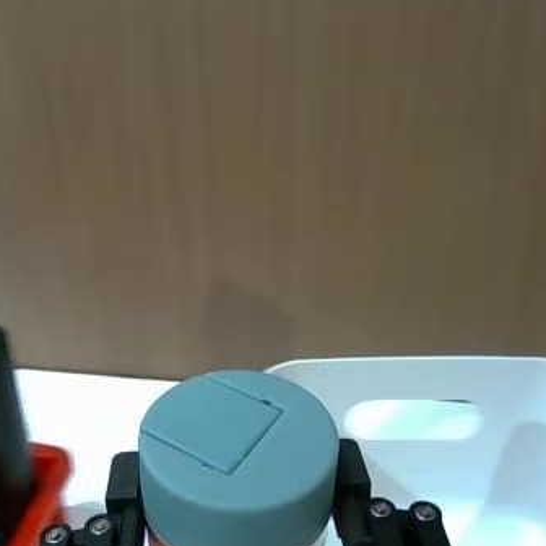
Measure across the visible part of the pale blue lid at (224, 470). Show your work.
Real span ~ 4.2 cm
Endpoints: (140, 470), (335, 470)
Span in pixels = 335 - 140 = 195 px
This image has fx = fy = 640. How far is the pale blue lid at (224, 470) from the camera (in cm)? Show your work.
Distance = focal length * real span / span in pixels = 640 * 4.2 / 195 = 13.8 cm
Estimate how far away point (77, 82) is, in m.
0.440
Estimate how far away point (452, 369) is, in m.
0.363
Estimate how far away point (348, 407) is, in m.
0.374
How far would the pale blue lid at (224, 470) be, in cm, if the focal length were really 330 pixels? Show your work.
Distance = focal length * real span / span in pixels = 330 * 4.2 / 195 = 7.1 cm
